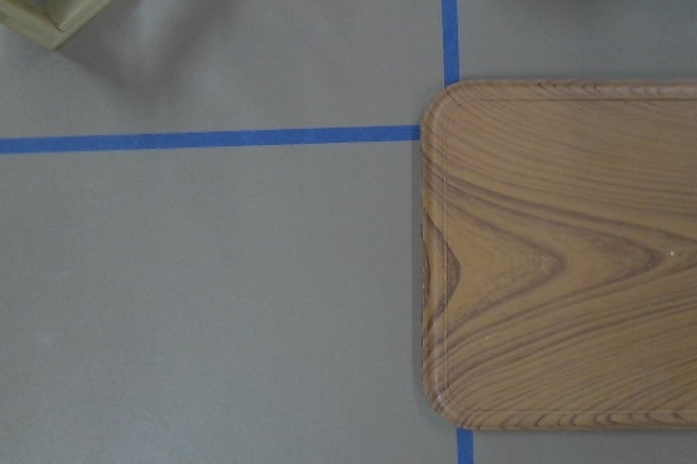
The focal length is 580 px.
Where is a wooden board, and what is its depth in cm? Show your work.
Pixel: (611, 220)
Edges: (608, 81), (608, 427)
Size in pixels = 427 - 81 = 346 px
Physical size: about 21.3 cm
Depth = focal length * physical size / size in pixels = 580 * 21.3 / 346 = 35.7 cm
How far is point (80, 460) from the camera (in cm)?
36.6
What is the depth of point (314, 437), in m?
0.36
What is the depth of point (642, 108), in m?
0.36
